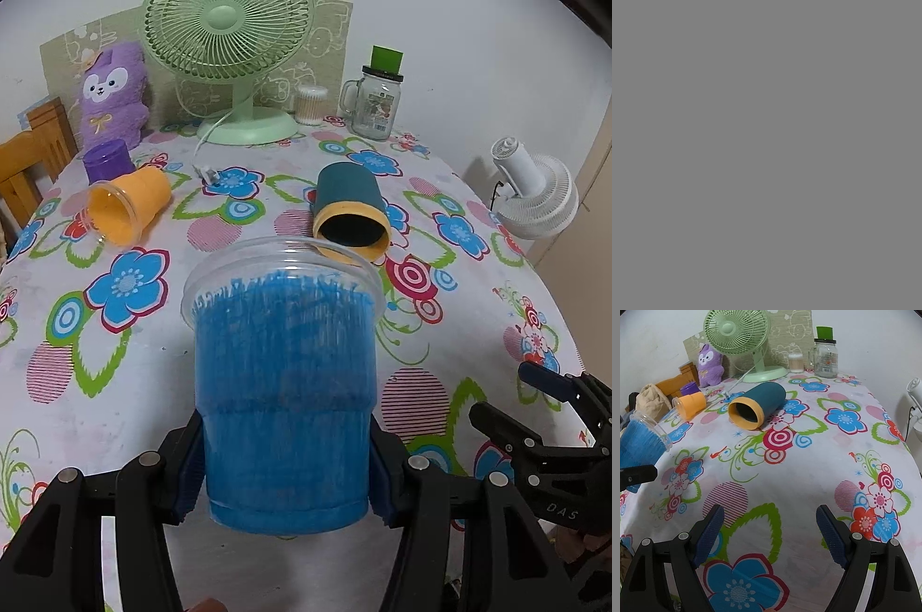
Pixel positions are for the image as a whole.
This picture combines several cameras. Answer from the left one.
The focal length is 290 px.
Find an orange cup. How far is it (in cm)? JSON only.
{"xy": [131, 205], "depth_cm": 20.9}
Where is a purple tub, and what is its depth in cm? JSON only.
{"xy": [110, 161], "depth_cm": 22.8}
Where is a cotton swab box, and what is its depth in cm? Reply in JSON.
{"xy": [310, 104], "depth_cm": 40.2}
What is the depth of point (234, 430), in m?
0.080
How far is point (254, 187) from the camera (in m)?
0.307
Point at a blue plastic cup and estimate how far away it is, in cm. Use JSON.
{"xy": [282, 386], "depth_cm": 7.9}
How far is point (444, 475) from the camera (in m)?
0.068
